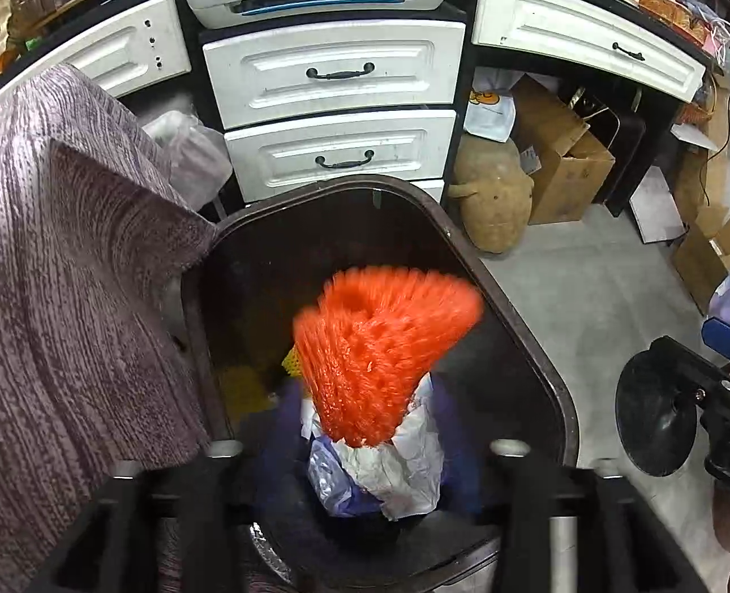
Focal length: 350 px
Please verify whether the lens is less than 100 cm from the tan plush toy at 492,197.
Answer:
yes
the depth at the dark brown trash bin at 528,349 in centimeters?
Answer:
21 cm
How much is the distance from the dark brown trash bin at 528,349 to the tan plush toy at 492,197 in centimeters?
Answer:
66 cm
What's the camera's distance to the spot at 255,107 in centimeters?
Answer:
51 cm
i need the depth for the spot at 586,385
(Unit: centimeters)
Answer:
73 cm
Depth reading at the spot at 618,91 in centimeters?
Answer:
77 cm
